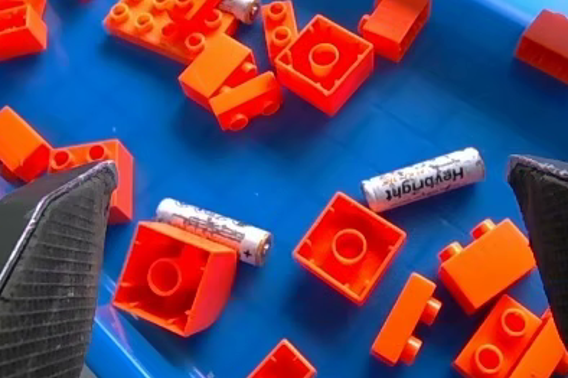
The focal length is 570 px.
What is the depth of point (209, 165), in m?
0.240
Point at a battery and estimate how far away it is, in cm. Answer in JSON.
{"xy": [454, 170], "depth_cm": 20.9}
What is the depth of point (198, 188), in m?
0.236
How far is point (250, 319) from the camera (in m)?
0.207
